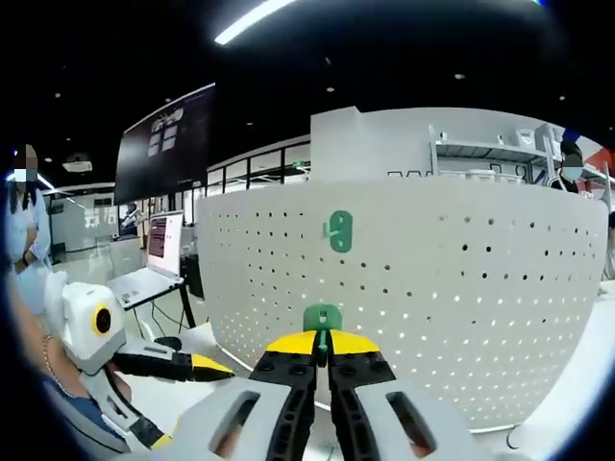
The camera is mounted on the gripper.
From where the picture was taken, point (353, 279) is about 21.7 centimetres away.
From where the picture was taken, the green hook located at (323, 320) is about 12.3 centimetres away.
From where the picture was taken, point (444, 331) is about 16.9 centimetres away.
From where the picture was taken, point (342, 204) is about 21.4 centimetres away.
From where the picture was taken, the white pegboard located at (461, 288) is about 15.9 centimetres away.
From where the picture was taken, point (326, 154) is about 273.3 centimetres away.
